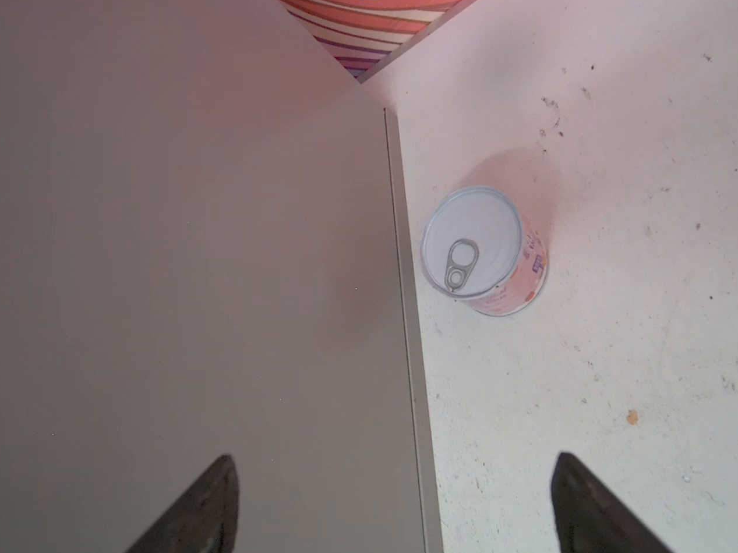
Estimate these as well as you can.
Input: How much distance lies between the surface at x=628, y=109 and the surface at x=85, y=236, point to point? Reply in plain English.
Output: The distance separating the surface at x=628, y=109 and the surface at x=85, y=236 is roughly 33.5 centimetres.
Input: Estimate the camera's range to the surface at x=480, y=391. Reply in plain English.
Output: The surface at x=480, y=391 appears at a camera distance of 29.4 centimetres.
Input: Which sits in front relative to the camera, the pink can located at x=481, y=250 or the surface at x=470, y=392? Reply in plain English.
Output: Between the pink can located at x=481, y=250 and the surface at x=470, y=392, the lens is nearest to the pink can located at x=481, y=250.
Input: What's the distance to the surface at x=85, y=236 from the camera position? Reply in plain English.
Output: Measured from the camera, the surface at x=85, y=236 is 15.8 centimetres away.
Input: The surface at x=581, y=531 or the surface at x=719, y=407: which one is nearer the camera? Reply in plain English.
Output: Between the surface at x=581, y=531 and the surface at x=719, y=407, the one more in the foreground is the surface at x=581, y=531.
